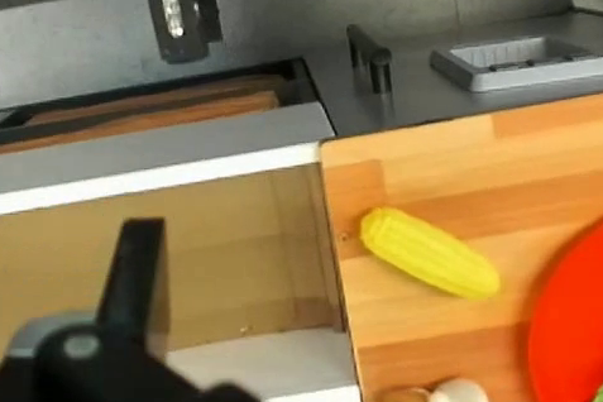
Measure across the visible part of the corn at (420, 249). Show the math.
Real span ≈ 9.5 cm
Endpoints: (361, 220), (498, 289)
Span in the image = √((498 - 361)² + (289 - 220)²) = 153 px
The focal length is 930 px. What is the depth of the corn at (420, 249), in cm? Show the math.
Distance from the camera = focal length · real span / span in the image = 930 · 9.5 / 153 = 57.7 cm
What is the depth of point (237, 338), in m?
0.703
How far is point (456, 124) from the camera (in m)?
0.569
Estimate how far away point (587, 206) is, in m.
0.581
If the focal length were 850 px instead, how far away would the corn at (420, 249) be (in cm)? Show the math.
Distance from the camera = focal length · real span / span in the image = 850 · 9.5 / 153 = 52.8 cm
